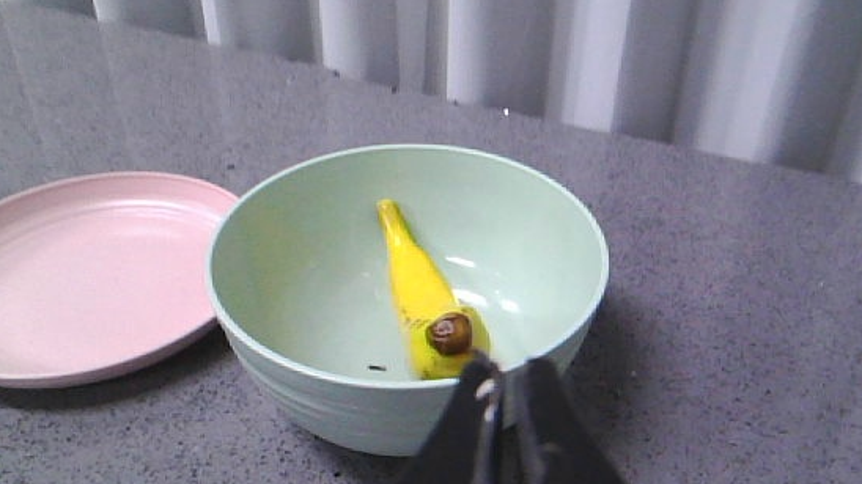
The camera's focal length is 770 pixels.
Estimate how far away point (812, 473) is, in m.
0.401
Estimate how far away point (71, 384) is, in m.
0.398
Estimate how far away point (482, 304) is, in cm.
46.3
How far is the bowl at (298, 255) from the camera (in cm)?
40.4
